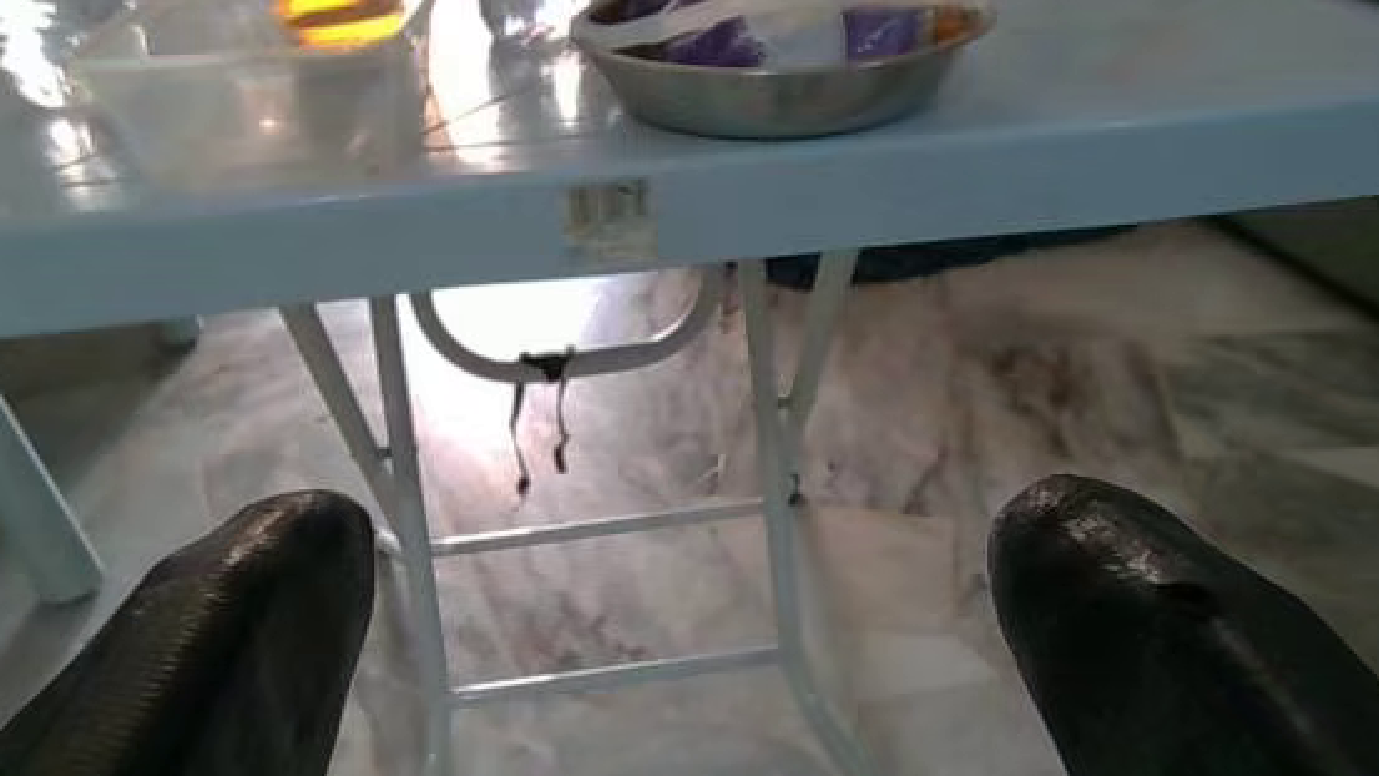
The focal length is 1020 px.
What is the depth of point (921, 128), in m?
0.40
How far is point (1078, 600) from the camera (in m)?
0.09
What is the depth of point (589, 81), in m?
0.47
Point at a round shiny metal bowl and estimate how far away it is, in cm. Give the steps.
Position in the image: (704, 101)
Edge pixels: (619, 98), (952, 64)
Size in pixels = √((952 − 619)² + (98 − 64)²) = 335 px
Actual size ≈ 13.0 cm
Depth = focal length × actual size / size in pixels = 1020 × 13.0 / 335 = 39.6 cm
